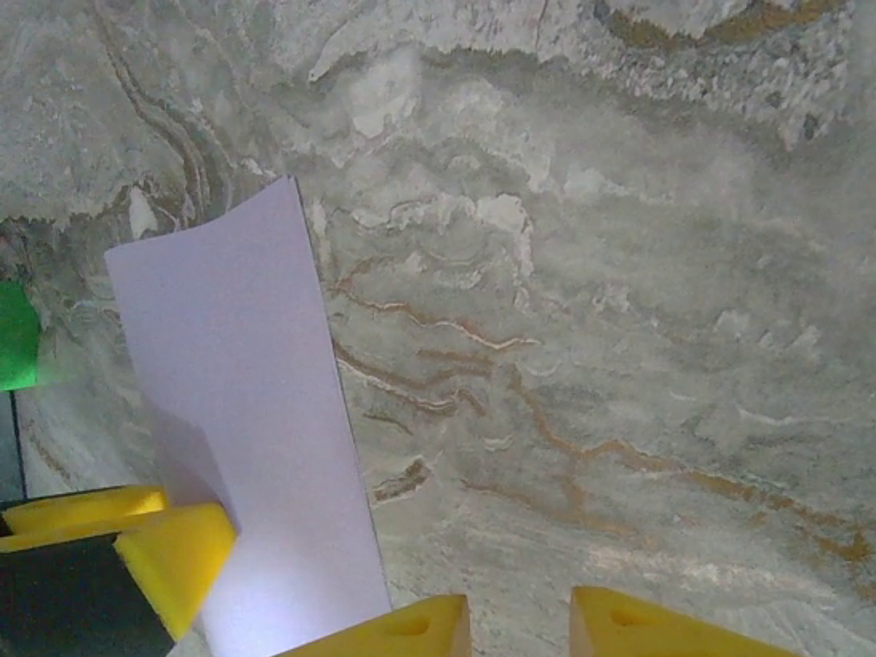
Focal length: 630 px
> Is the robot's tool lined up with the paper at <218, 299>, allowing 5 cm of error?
No
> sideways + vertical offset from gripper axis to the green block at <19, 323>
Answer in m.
Left by 0.247 m, down by 0.032 m
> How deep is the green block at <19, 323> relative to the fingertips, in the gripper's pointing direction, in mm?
224 mm
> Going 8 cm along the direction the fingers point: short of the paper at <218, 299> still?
Yes
